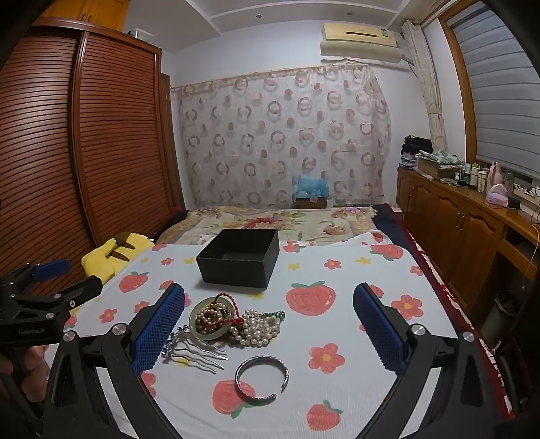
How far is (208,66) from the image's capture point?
1.817 m

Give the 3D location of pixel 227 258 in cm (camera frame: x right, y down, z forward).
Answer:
(-9.3, 6.9, 46.1)

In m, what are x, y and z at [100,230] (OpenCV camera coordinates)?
(-0.834, 0.012, 0.781)

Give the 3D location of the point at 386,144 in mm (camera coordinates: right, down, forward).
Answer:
(1266, -904, 1857)

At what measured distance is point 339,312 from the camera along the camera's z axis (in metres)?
0.278

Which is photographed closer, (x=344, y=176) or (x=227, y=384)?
(x=227, y=384)

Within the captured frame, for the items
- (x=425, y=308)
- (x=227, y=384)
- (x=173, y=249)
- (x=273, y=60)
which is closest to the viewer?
(x=227, y=384)

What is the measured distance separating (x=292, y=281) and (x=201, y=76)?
254.6 centimetres

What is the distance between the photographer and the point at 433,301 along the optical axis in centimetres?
24.5

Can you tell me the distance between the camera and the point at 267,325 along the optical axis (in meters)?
0.258

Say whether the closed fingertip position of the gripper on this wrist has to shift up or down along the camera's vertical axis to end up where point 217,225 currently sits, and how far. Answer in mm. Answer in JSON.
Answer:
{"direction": "up", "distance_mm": 53}

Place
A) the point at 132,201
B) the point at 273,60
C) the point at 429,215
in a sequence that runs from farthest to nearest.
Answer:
1. the point at 273,60
2. the point at 429,215
3. the point at 132,201

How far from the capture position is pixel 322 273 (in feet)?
1.226

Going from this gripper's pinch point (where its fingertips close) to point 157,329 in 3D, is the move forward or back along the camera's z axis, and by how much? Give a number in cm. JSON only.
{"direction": "back", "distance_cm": 5.1}

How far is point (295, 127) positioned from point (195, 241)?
61.72 inches

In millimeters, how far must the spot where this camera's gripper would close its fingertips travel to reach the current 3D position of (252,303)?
211

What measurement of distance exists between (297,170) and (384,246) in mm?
1863

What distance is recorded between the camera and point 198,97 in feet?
6.417

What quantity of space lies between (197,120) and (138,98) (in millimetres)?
1200

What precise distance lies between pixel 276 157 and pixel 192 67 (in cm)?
158.2

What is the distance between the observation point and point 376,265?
14.50 inches

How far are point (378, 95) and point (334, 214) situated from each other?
1504mm

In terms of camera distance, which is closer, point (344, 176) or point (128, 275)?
point (128, 275)

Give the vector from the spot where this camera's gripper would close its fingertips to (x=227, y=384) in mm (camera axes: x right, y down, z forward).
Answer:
(-49, 146, 59)

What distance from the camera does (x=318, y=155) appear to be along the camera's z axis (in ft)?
6.783

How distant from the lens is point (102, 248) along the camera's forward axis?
612 mm

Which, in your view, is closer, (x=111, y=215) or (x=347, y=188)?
(x=111, y=215)
